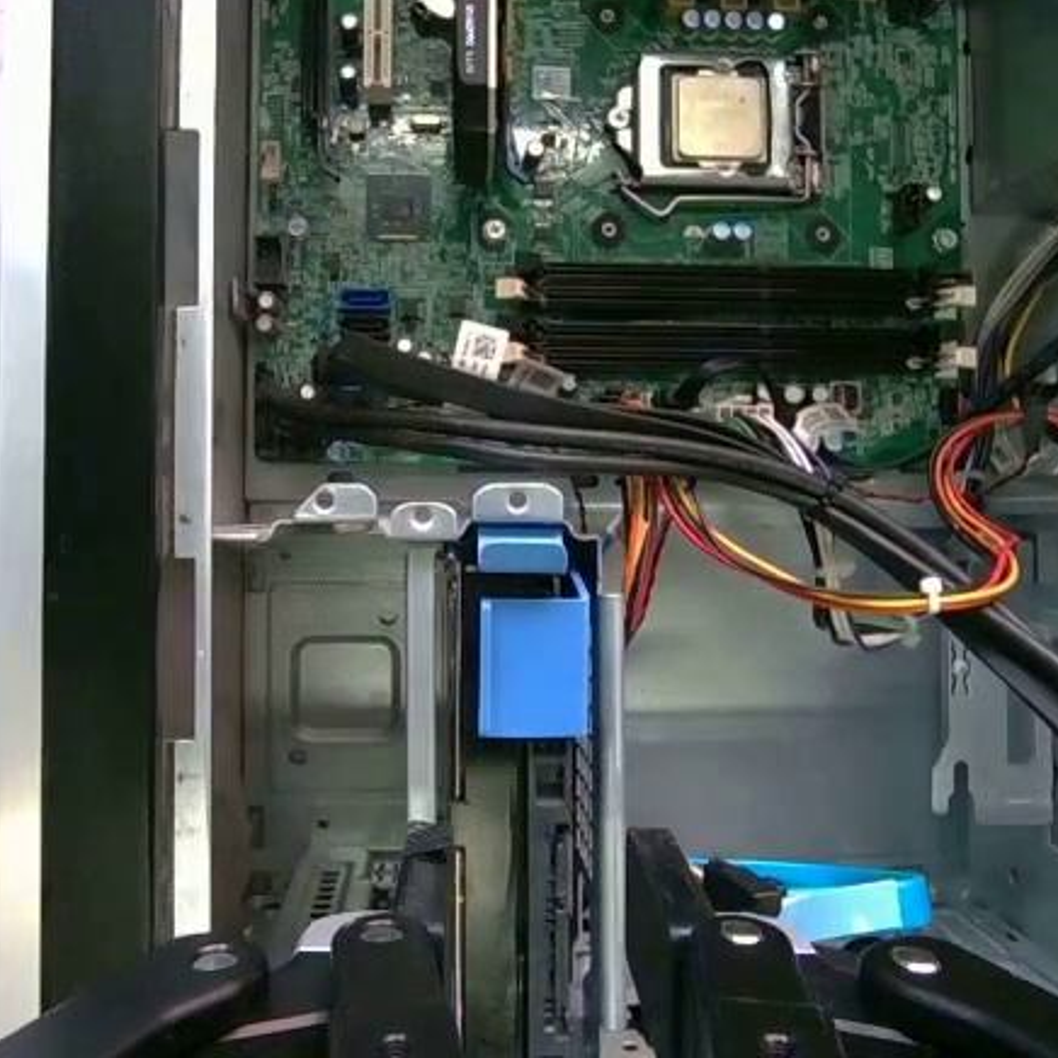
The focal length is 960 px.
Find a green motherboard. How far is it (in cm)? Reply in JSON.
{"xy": [391, 243], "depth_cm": 32.1}
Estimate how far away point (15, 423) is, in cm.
33.1
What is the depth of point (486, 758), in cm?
18.4
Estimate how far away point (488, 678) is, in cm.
17.9
